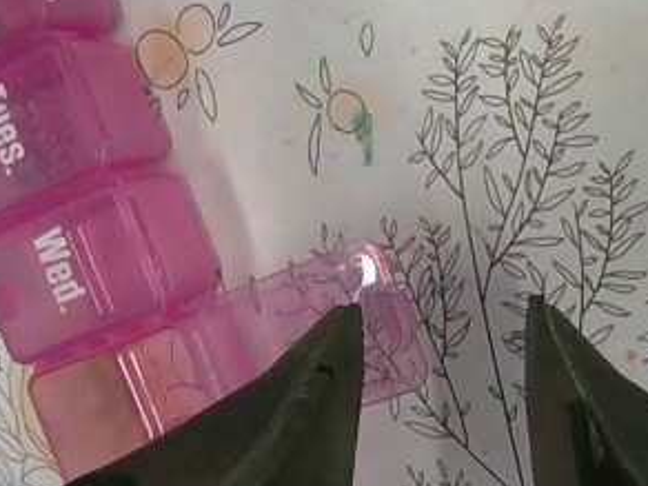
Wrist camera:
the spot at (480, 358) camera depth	17 cm
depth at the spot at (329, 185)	17 cm
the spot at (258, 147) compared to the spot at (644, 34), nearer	the spot at (644, 34)
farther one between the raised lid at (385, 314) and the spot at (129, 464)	the raised lid at (385, 314)
